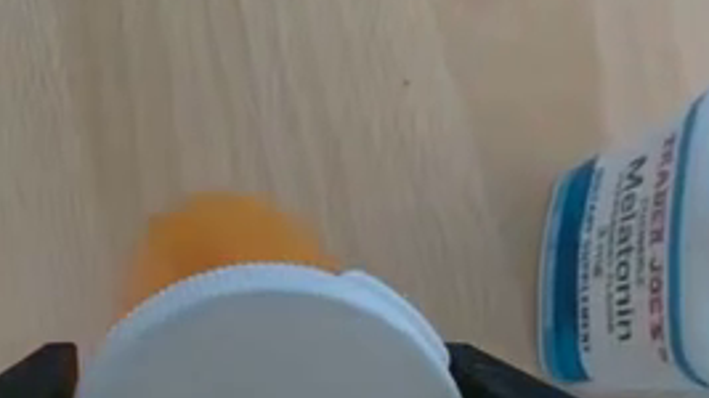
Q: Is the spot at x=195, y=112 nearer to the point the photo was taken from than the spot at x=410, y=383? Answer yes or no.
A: No.
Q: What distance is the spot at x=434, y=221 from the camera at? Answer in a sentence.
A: I'd estimate 0.196m.
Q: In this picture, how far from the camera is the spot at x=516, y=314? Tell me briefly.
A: Close to 0.195m.
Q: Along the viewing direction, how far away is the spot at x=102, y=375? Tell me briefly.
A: About 0.083m from the camera.
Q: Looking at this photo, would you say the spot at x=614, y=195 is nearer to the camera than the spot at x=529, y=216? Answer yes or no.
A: Yes.
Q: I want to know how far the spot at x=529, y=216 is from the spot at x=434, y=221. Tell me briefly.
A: Around 0.021m.
